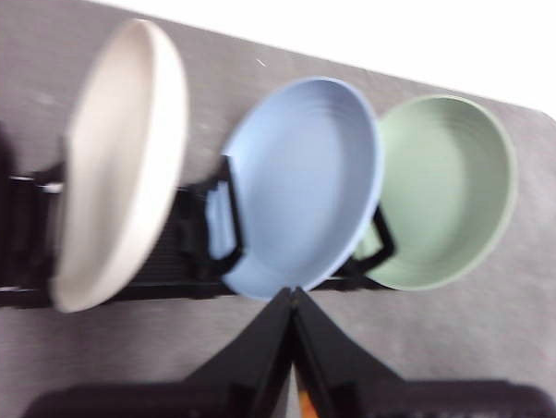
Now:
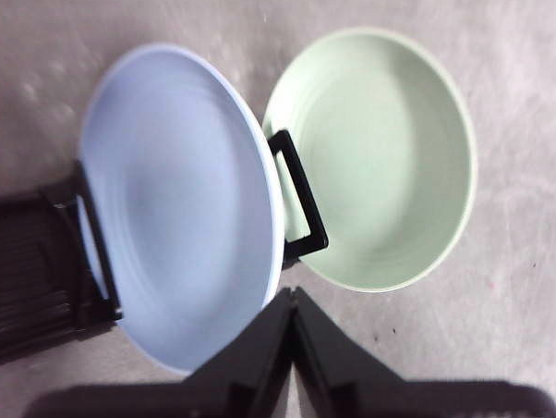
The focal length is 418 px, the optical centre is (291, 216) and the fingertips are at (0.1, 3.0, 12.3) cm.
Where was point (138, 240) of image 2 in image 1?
[254, 222]
